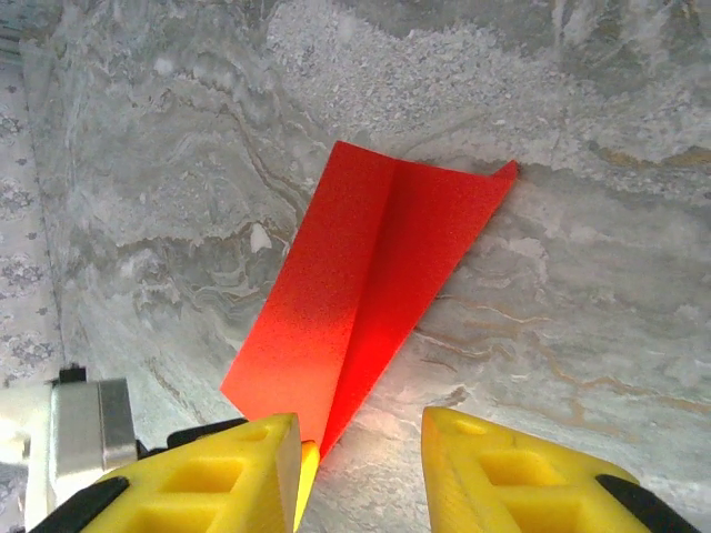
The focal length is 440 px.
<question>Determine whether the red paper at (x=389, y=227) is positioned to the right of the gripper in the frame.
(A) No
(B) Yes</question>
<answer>B</answer>
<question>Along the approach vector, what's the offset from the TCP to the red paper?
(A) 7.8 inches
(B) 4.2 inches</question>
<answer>B</answer>
